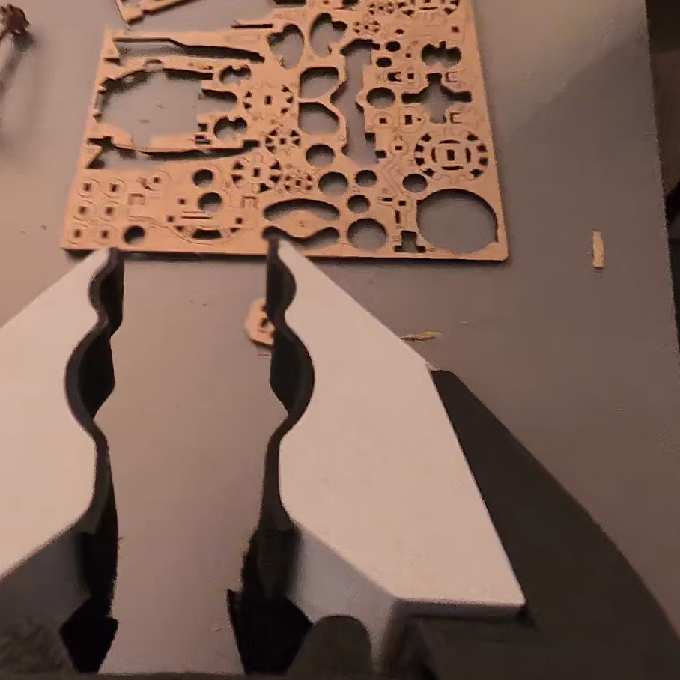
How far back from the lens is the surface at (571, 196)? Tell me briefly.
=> 271 millimeters or so.
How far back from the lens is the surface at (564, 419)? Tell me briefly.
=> 232 millimeters or so.
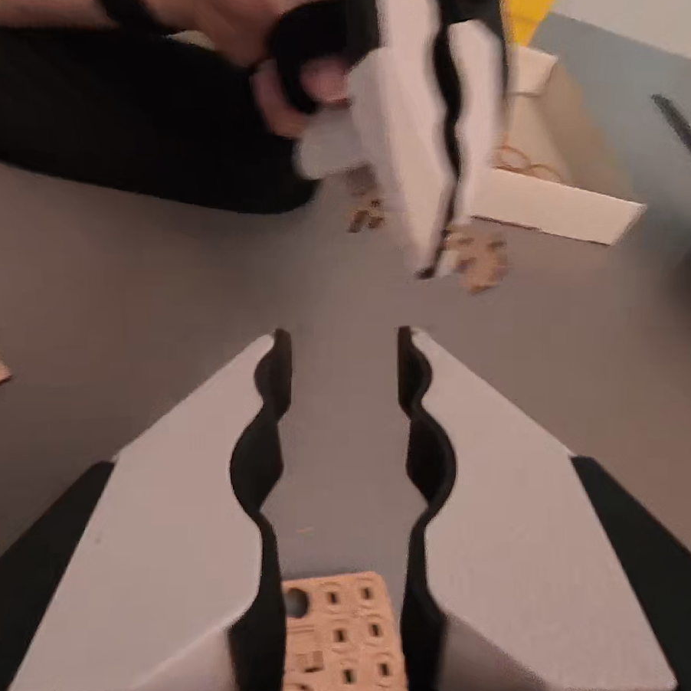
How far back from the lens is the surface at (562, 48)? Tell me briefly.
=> 623 millimeters or so.
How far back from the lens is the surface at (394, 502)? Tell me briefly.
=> 235 millimeters or so.
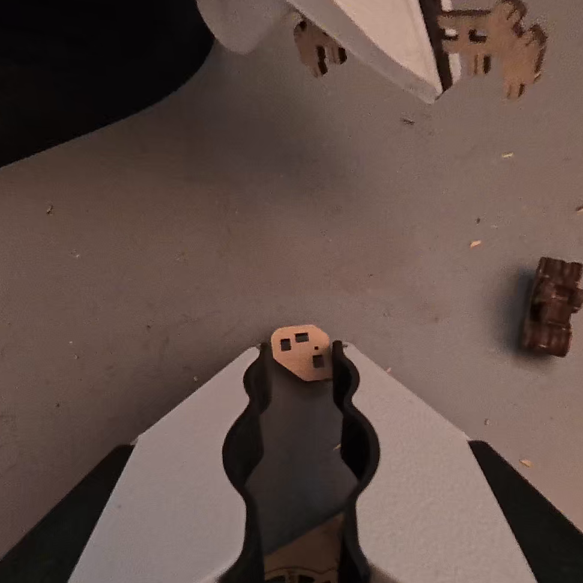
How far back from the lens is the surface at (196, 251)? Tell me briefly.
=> 191 millimeters or so.
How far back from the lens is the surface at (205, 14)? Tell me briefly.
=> 166 millimeters or so.
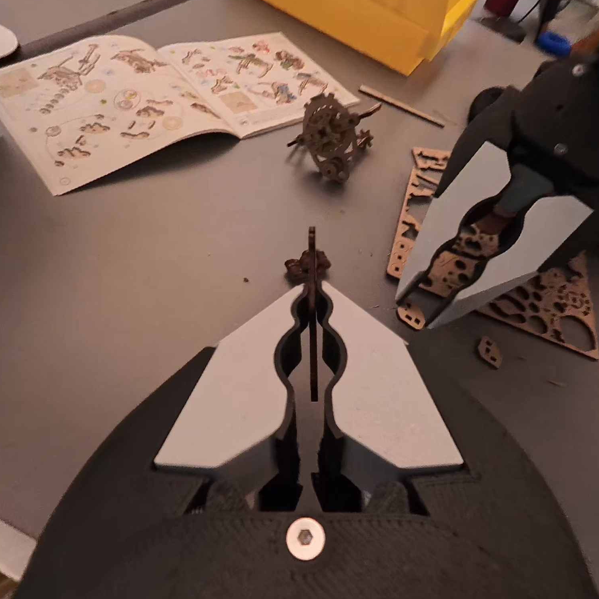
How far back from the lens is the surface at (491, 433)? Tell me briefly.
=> 67 millimeters or so.
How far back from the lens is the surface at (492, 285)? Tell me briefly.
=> 172 millimeters or so.
